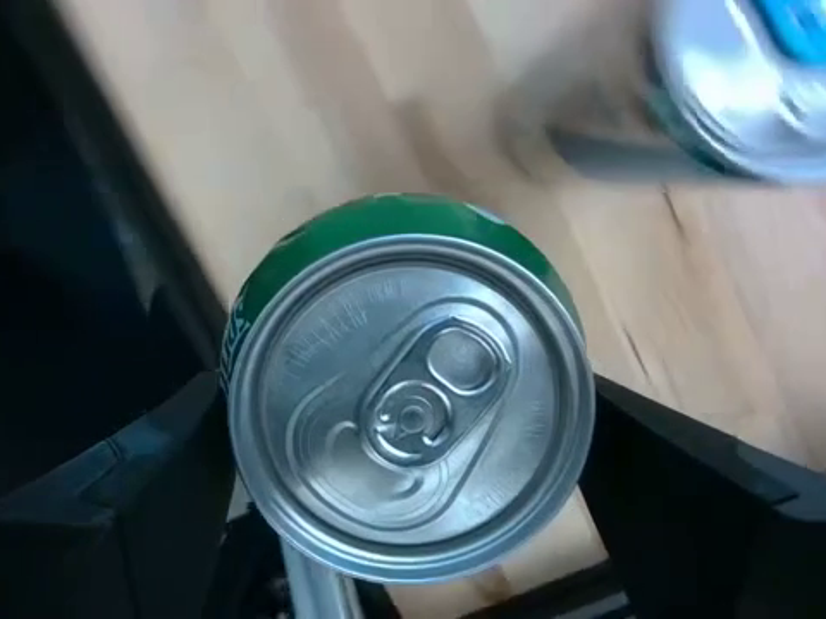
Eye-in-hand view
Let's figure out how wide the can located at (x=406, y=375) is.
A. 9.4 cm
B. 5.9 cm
B
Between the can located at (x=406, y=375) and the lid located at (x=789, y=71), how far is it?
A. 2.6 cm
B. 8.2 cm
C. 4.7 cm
B
